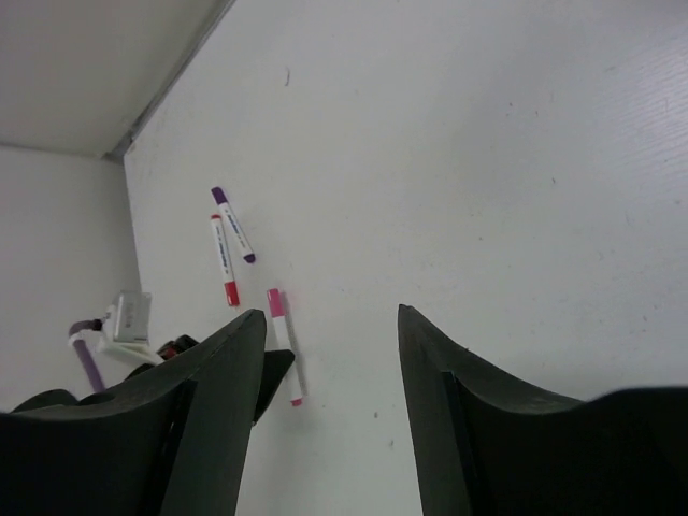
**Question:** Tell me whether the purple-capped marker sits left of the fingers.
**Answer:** Yes

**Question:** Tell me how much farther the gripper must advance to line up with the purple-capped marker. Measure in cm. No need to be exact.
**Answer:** 31 cm

